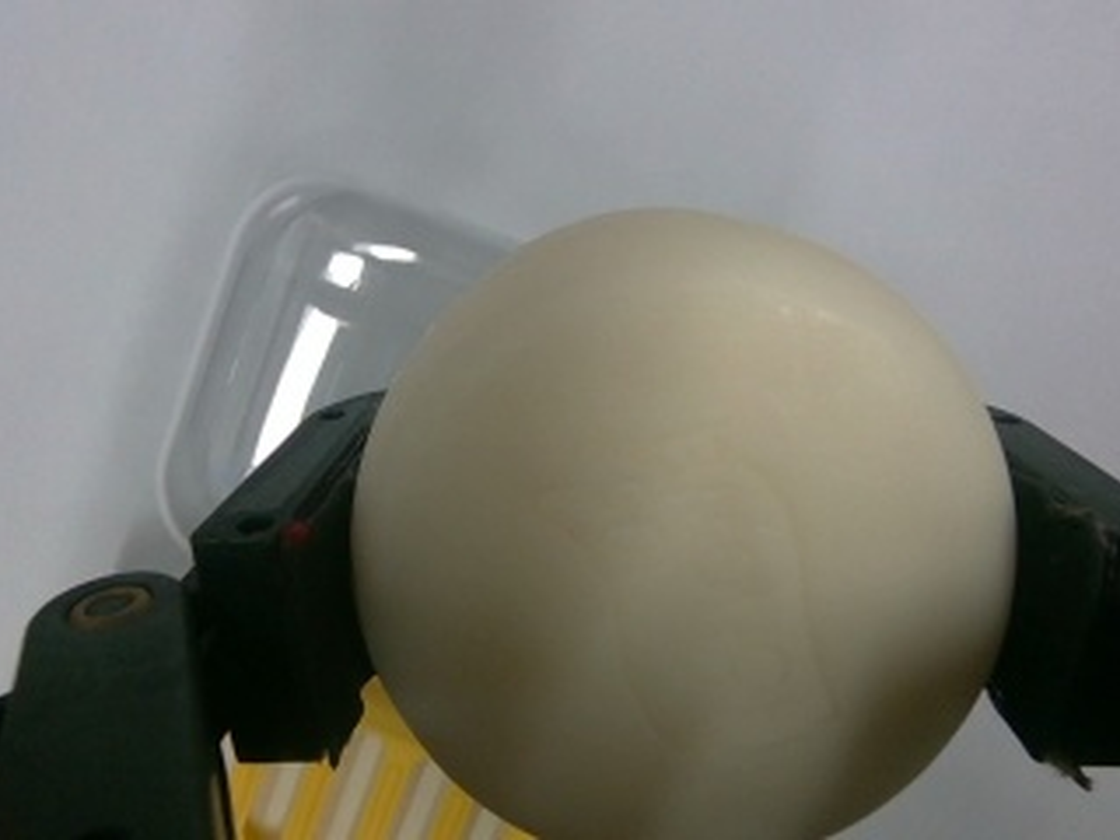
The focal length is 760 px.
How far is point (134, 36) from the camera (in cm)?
18.5
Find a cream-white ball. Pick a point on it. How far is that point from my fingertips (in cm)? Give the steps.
Where the fingertips would meet: pixel (657, 463), depth ≈ 11.2 cm
Cream-white ball: pixel (684, 533), depth ≈ 6.9 cm
Ahead = object depth − fingertip depth = 6.9 − 11.2 = -4.3 cm
Right of the fingertips ≈ -0.2 cm
Down from the fingertips ≈ 0.4 cm
Distance = √(ahead² + right² + down²) = √((-4.3)² + (-0.2)² + 0.4²) = 4.3 cm
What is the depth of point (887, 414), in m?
0.069
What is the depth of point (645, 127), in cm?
17.9
